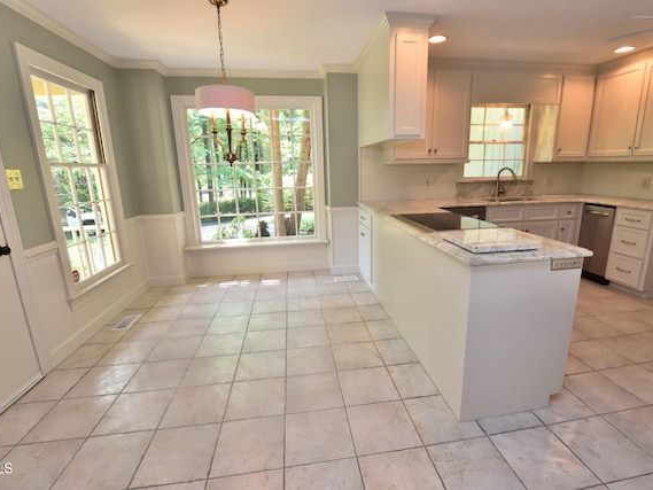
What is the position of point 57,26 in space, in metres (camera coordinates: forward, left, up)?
(2.55, 1.98, 1.61)

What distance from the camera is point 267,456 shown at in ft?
5.11

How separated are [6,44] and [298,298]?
2.76 meters

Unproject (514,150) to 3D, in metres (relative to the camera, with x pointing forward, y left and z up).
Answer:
(3.96, -2.31, 1.16)

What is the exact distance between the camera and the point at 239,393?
2.01 metres

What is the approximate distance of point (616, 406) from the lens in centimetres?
172

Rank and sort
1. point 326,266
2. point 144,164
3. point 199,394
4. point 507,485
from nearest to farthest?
point 507,485 → point 199,394 → point 144,164 → point 326,266

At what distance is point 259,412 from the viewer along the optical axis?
1836mm

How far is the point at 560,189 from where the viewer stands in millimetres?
4074

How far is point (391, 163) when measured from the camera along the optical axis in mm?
3576

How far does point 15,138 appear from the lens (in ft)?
7.16

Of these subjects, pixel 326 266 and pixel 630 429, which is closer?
pixel 630 429

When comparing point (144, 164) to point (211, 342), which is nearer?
point (211, 342)

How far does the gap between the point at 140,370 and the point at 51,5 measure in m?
2.49

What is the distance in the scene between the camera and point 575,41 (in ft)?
9.47

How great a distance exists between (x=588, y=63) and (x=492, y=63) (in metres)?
1.11

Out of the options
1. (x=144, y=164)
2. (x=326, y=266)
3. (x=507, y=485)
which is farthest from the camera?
(x=326, y=266)

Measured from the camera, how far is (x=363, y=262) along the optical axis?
151 inches

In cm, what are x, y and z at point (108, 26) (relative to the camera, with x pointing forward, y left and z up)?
(261, 166, 166)

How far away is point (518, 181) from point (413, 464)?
3.66m

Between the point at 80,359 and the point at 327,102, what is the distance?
3220 mm

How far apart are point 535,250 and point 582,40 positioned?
8.62 feet

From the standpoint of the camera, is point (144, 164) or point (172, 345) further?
point (144, 164)
